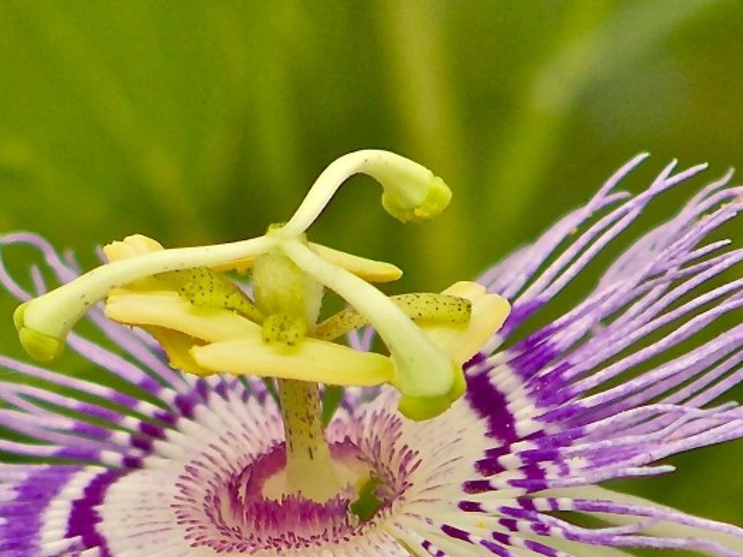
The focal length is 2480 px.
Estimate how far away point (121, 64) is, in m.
0.193
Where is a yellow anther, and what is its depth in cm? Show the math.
Pixel: (296, 362)
Endpoints: (191, 354), (394, 369)
Size in pixels = sqrt((394 - 191)^2 + (369 - 354)^2) = 204 px
True size ≈ 1.2 cm
Distance from the camera = focal length * true size / size in pixels = 2480 * 1.2 / 204 = 14.6 cm
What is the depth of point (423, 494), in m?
0.156
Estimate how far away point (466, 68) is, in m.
0.209
